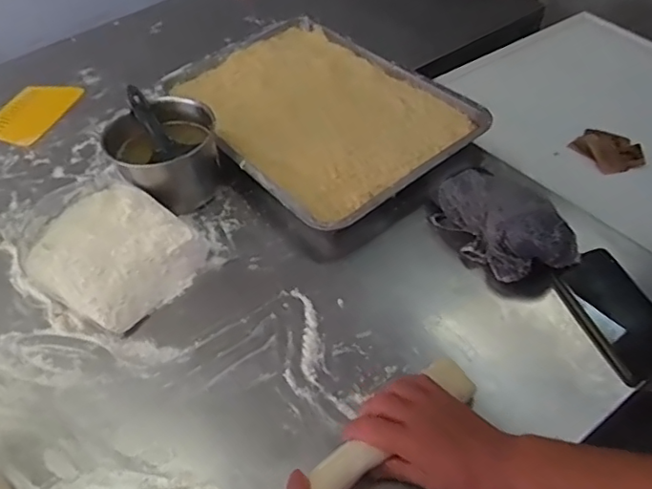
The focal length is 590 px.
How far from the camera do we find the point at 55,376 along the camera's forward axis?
691 millimetres

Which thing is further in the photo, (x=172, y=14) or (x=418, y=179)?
(x=172, y=14)

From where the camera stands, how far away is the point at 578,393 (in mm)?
651

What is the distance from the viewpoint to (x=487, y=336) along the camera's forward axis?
27.85 inches

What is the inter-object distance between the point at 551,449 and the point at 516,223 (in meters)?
0.289

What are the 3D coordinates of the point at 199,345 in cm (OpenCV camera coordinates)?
(-14.9, 11.9, 70.4)

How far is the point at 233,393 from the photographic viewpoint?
26.11 inches

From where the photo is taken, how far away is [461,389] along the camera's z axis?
0.615m

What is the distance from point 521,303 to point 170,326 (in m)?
0.428

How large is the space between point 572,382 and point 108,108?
0.855 m

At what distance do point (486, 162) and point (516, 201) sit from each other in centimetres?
13.9

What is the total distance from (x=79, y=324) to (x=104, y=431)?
0.498 ft

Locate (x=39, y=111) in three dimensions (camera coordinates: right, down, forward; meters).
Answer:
(-0.514, -0.239, 1.065)

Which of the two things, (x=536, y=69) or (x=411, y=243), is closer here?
(x=411, y=243)

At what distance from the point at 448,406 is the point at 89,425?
38.6 centimetres

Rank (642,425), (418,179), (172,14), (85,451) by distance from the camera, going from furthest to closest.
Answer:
(172,14), (418,179), (642,425), (85,451)

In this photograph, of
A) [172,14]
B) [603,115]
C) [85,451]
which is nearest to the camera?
[85,451]

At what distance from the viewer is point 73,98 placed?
1.090 meters

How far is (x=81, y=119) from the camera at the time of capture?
3.390 ft

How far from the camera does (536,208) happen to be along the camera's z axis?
2.417 feet

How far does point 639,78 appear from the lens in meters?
0.897

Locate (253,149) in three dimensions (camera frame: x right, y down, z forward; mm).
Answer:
(-115, -151, 941)

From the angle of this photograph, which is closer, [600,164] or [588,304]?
[588,304]
